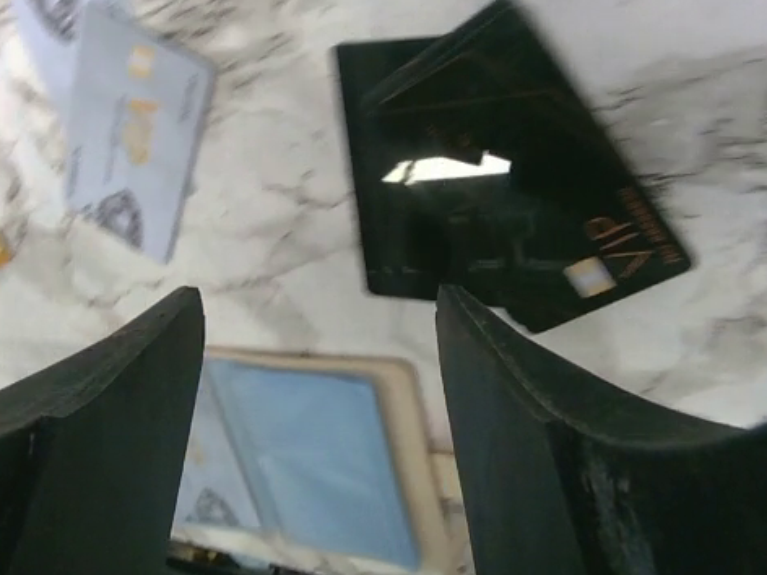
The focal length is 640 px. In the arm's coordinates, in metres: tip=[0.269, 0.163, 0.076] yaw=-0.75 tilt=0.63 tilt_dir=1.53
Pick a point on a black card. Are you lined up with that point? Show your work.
Black card: pixel (493, 189)
Going straight down, the gripper lands at: (406, 210)
Error right in the image ≈ 0.026 m
Error up in the image ≈ 0.012 m
Image right, in the arm's axes = (cos(yaw), sin(yaw)) = (cos(-0.75), sin(-0.75)) = (0.732, -0.682)
Image up, in the arm's axes = (-sin(yaw), cos(yaw)) = (0.682, 0.732)
Move = error right * image right + error up * image up = 0.026 * (0.732, -0.682) + 0.012 * (0.682, 0.732) = (0.027, -0.009) m
Target = tip + move = (0.269, 0.163) + (0.027, -0.009) = (0.296, 0.154) m
Length of the move = sqrt(0.027^2 + (-0.009)^2) = 0.028 m
Lined up (within 0.02 m)? 0.028 >= 0.02, so no
